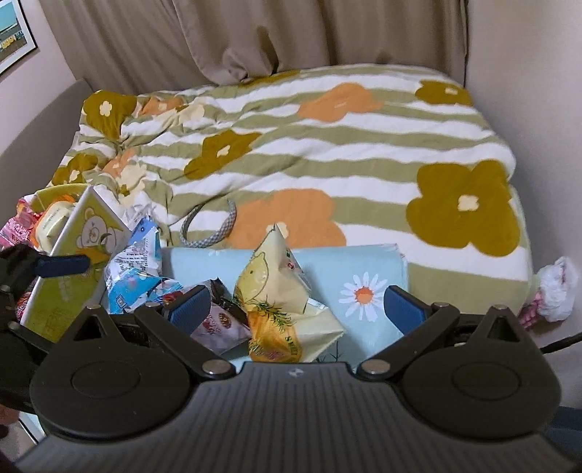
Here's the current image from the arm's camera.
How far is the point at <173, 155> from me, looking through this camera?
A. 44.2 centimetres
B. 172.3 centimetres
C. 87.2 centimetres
C
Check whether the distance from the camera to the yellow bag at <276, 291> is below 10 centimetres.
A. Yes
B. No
B
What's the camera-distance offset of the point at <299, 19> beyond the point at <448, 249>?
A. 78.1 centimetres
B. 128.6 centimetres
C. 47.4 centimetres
C
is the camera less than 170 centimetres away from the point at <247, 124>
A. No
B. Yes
B
